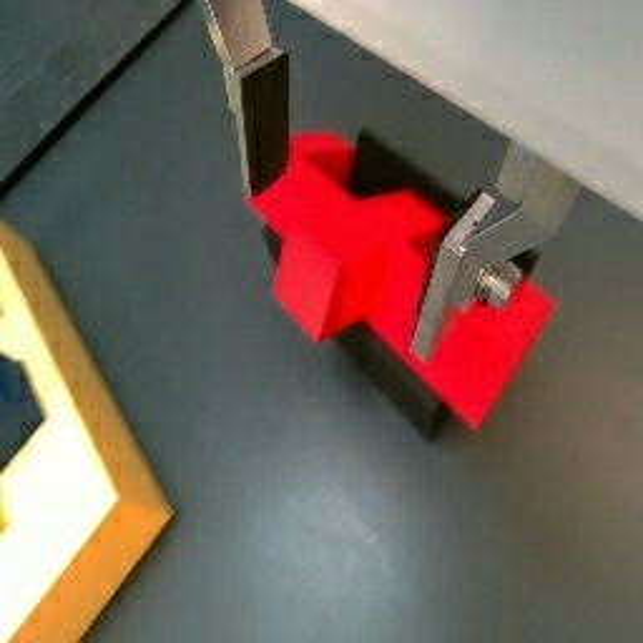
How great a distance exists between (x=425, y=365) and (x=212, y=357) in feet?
0.48

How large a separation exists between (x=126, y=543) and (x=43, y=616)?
0.04 meters

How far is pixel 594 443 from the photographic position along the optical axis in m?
0.20

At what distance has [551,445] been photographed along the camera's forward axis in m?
0.20

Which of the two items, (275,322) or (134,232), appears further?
(134,232)

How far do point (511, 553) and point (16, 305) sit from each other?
0.987 feet

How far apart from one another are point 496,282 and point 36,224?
1.257ft

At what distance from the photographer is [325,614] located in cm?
19.9

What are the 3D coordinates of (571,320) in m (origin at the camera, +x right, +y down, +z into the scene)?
(0.146, -0.002, 0.221)

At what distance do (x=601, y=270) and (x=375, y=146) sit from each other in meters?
0.14

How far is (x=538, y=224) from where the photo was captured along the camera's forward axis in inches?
3.63

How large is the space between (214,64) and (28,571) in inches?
12.93

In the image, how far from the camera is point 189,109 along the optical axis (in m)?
0.35

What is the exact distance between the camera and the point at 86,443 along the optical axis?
0.652 feet

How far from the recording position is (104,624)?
0.726 ft

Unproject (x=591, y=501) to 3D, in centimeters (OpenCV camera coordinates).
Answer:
(13.6, 6.5, 19.0)

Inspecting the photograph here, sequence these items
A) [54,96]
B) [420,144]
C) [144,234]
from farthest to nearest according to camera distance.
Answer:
[54,96] → [144,234] → [420,144]

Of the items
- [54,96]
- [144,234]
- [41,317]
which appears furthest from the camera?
[54,96]

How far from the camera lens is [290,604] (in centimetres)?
20.5

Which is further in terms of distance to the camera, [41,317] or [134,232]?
[134,232]

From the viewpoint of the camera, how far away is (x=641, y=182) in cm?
5.6

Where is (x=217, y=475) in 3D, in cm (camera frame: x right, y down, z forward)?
(-5.8, 6.8, 23.5)
